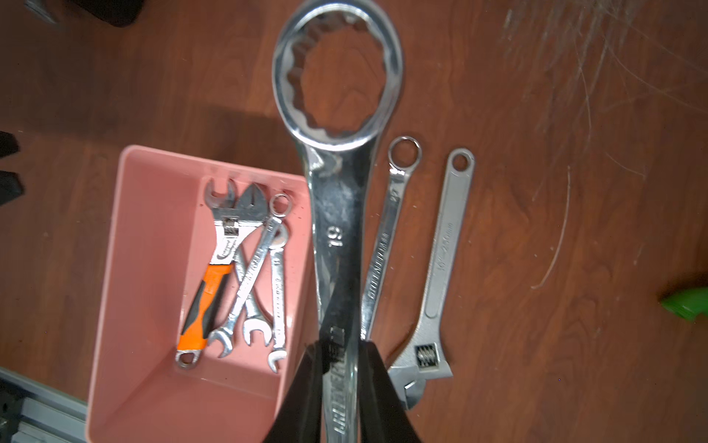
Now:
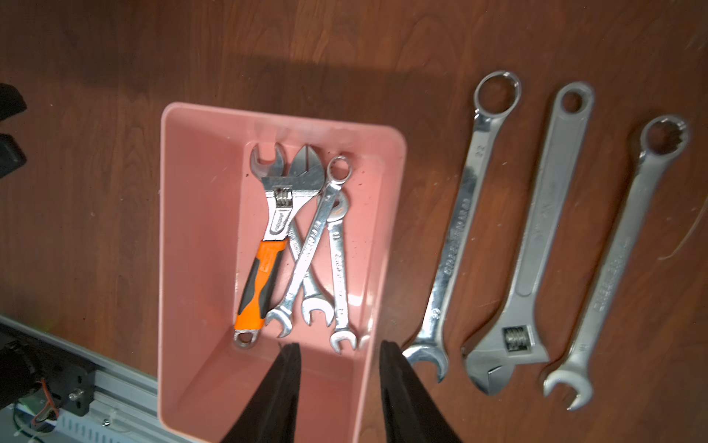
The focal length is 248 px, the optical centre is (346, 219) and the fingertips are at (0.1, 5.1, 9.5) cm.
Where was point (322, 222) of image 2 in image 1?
[264, 249]
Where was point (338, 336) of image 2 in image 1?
[275, 355]
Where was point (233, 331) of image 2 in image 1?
[176, 352]
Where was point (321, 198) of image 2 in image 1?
[264, 228]
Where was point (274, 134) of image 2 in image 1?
[226, 172]
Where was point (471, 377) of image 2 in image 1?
[393, 391]
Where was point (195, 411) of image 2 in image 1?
[124, 432]
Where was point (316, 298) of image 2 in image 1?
[257, 319]
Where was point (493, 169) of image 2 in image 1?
[406, 210]
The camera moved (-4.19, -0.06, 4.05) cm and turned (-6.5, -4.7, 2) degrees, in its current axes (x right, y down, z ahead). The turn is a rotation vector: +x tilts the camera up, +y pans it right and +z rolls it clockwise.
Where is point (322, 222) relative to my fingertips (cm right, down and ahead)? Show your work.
Match in image 1: (264, 249)
Lens distortion: small
Corrected for the turn = (264, 249) rotated by (6.5, 4.7, -2) degrees = (287, 223)
Disparity in x = 287 - 322 = -35 px
Pixels from centre = 287 - 346 = -59 px
Depth = (focal length * move right - pixels from centre * move ahead) / disparity = (248 * (-4.19) - (-59) * 4.05) / (-35) = (-1039.12 - (-238.95)) / (-35) = -800.17 / (-35) = 22.9 cm
Right of the camera = (x - centre x) * depth / focal length = (322 - 346) * 22.9 / 248 = -2.2 cm
Down from the camera = (y - centre y) * depth / focal length = (222 - 219) * 22.9 / 248 = 0.3 cm
From the fingertips = (right, down, depth) - fingertips = (-2.2, 0.3, 22.9) - (0.1, 5.1, 9.5) = (-2.3, -4.8, 13.4) cm
Would the fingertips close on that exact spot? no
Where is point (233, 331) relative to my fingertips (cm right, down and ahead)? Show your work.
Match in image 1: (176, 352)
Lens distortion: small, but non-square pixels can throw off triangulation
Depth by eye ≈ 26.3 cm
Right of the camera ≈ -11.9 cm
Down from the camera ≈ 11.1 cm
From the fingertips = (right, down, depth) - fingertips = (-11.9, 11.1, 26.3) - (0.1, 5.1, 9.5) = (-12.0, 6.0, 16.8) cm
Would the fingertips close on that exact spot? no
